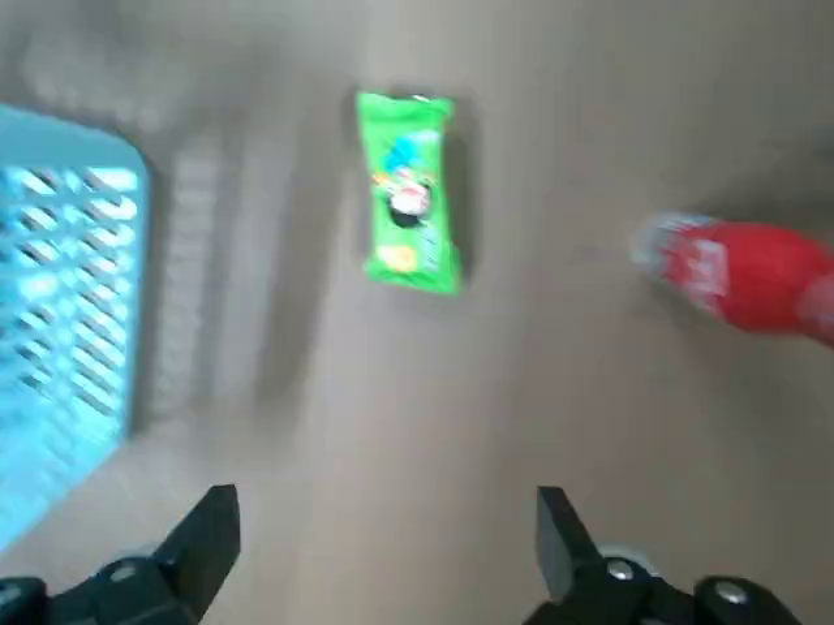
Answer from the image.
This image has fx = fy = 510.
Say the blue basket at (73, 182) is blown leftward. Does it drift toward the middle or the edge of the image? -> the edge
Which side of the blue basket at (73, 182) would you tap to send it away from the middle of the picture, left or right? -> right
